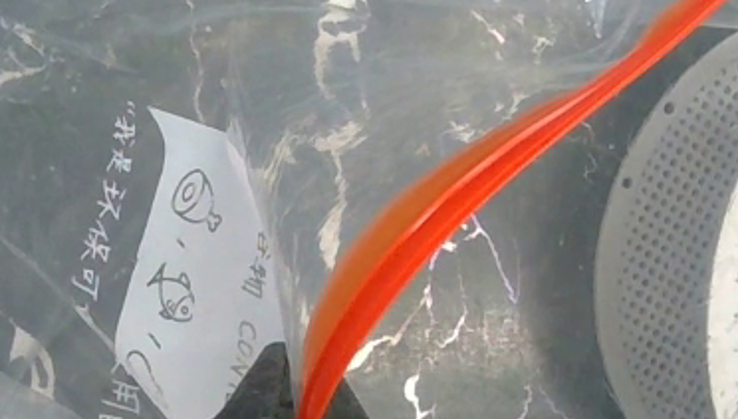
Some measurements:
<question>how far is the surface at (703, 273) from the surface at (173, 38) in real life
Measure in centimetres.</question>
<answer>~17.3 cm</answer>
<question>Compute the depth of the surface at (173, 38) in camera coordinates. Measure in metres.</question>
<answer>~0.269 m</answer>
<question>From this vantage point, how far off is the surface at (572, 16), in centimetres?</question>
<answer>~29.6 cm</answer>
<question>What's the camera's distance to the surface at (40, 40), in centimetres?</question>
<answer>~25.9 cm</answer>
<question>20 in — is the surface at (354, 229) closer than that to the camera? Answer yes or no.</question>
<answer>Yes</answer>
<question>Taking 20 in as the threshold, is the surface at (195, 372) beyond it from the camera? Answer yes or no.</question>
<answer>No</answer>
